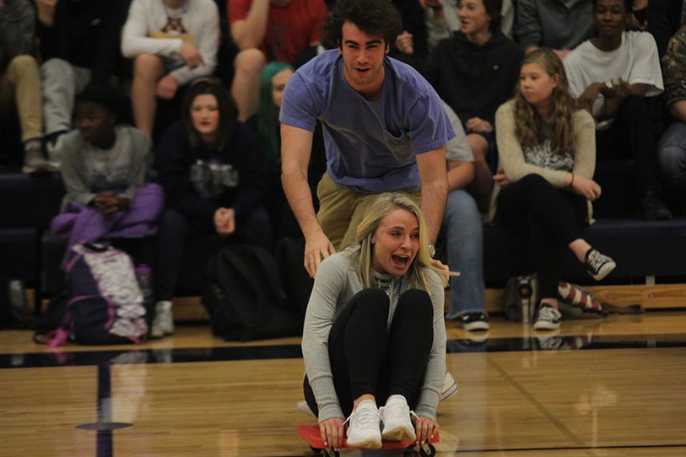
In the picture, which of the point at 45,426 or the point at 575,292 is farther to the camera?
the point at 575,292

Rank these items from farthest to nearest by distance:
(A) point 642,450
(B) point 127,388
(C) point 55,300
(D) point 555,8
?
(D) point 555,8
(C) point 55,300
(B) point 127,388
(A) point 642,450

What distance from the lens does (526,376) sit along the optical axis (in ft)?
30.8

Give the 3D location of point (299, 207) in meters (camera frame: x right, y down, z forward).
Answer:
(-0.13, -0.06, 7.45)

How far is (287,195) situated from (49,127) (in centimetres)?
564

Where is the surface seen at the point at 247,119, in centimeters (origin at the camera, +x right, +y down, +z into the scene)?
(-51, -58, 1313)

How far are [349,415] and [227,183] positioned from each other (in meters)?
5.12

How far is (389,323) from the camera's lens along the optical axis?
7.16 m

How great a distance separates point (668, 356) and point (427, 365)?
307 cm

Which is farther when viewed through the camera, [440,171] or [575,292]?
[575,292]

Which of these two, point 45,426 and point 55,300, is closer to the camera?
point 45,426

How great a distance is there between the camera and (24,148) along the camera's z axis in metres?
13.4

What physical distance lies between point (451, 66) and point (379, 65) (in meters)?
5.62

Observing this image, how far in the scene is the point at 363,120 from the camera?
775cm

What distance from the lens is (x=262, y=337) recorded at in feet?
37.3

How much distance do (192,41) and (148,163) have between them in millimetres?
1292

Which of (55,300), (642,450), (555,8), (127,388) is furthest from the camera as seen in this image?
(555,8)

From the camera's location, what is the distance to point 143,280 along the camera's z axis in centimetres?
1167

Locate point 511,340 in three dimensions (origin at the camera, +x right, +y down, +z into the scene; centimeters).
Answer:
(76, 50, 1100)

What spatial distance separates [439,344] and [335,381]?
1.07 feet

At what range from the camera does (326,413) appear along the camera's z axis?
6.89 m

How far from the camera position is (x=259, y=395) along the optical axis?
8.99m

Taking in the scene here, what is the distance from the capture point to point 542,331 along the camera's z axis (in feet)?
37.4
